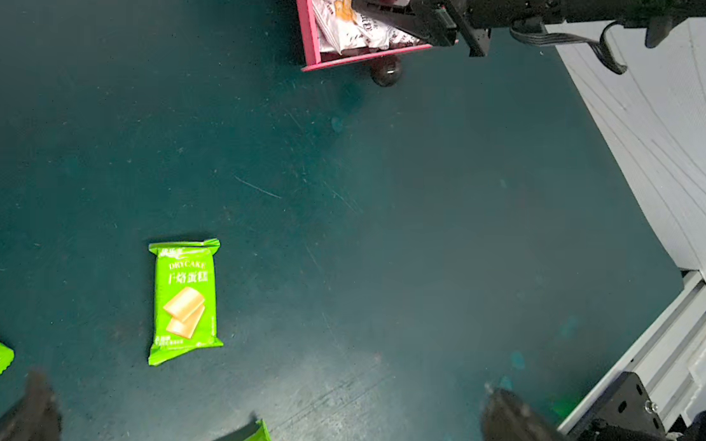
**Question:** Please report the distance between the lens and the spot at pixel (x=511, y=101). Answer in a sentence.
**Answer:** From the lens, the spot at pixel (x=511, y=101) is about 21.3 inches away.

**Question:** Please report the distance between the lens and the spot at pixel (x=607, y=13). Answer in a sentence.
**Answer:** From the lens, the spot at pixel (x=607, y=13) is about 9.9 inches away.

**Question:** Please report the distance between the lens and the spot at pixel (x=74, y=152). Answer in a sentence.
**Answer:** From the lens, the spot at pixel (x=74, y=152) is about 11.1 inches away.

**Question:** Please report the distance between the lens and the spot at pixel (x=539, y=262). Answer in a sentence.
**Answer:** From the lens, the spot at pixel (x=539, y=262) is about 20.1 inches away.

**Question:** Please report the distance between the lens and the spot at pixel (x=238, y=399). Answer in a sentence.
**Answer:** From the lens, the spot at pixel (x=238, y=399) is about 12.7 inches away.

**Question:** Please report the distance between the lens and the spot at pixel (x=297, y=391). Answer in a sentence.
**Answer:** From the lens, the spot at pixel (x=297, y=391) is about 13.6 inches away.

